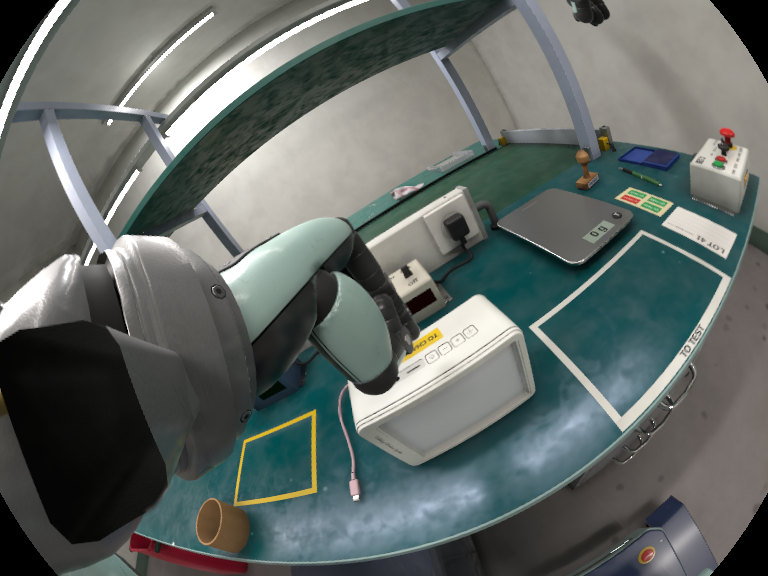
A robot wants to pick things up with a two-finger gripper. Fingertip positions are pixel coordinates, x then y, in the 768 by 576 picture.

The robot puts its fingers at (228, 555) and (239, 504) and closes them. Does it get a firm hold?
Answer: Yes

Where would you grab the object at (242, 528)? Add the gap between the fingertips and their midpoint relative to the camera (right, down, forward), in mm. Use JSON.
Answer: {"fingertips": [[231, 555], [239, 504]], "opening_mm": 87, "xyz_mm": [-209, 340, 213]}

